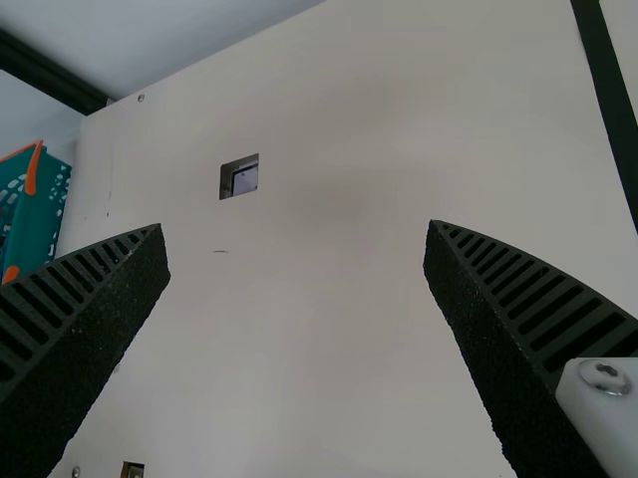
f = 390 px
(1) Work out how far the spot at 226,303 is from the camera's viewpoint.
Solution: ~457 millimeters
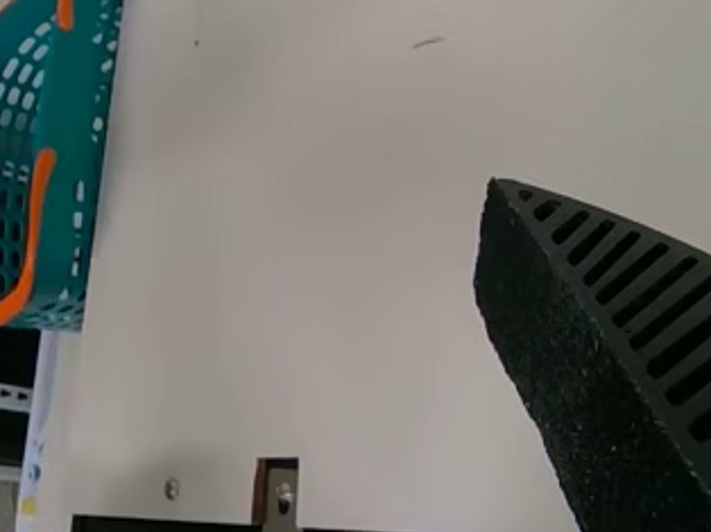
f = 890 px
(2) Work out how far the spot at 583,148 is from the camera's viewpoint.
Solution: ~456 millimeters
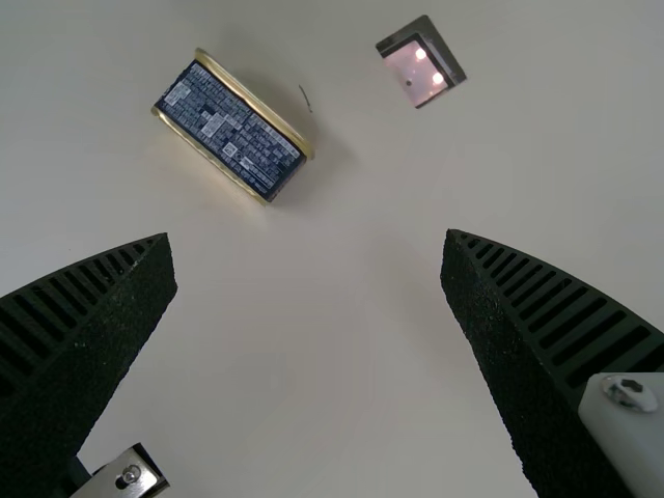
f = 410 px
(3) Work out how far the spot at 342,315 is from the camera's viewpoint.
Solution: ~313 millimeters
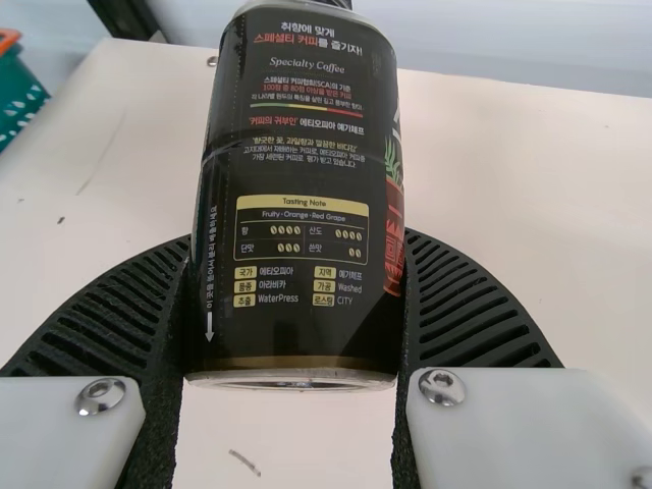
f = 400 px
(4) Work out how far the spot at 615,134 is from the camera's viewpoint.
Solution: ~277 millimeters
